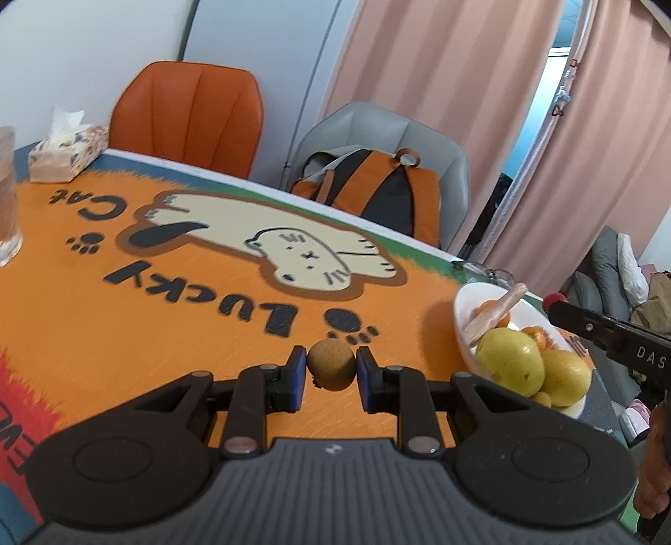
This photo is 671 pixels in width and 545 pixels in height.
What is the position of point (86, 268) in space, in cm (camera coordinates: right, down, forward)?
(-22.8, -1.0, 22.3)

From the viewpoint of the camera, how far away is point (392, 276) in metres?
0.38

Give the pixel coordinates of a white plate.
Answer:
(464, 310)

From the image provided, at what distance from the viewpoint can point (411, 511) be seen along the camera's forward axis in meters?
0.04

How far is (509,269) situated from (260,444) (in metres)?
1.91

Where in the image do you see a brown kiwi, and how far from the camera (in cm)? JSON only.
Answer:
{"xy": [331, 364], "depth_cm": 13.6}

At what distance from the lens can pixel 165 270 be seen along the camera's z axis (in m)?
0.26

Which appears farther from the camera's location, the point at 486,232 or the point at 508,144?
the point at 486,232

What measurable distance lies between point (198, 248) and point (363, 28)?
1358 mm

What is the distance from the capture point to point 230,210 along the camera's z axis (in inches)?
15.01

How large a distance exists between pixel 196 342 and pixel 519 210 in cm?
168.3

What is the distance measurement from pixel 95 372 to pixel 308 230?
30.1 cm

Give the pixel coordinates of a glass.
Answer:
[6, 193]

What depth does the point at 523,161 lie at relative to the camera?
1.33 metres

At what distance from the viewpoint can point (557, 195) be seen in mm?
1338

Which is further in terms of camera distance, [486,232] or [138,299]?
[486,232]

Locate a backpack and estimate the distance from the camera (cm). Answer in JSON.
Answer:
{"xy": [378, 193], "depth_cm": 68.5}

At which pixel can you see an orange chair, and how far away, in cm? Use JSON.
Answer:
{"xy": [189, 113], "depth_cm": 78.9}

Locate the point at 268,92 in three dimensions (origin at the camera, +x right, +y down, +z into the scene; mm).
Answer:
(-209, -608, 863)

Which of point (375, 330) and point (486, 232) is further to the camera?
point (486, 232)

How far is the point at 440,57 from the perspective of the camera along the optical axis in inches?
42.81

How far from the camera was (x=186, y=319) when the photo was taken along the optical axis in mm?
229

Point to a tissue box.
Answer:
(67,153)
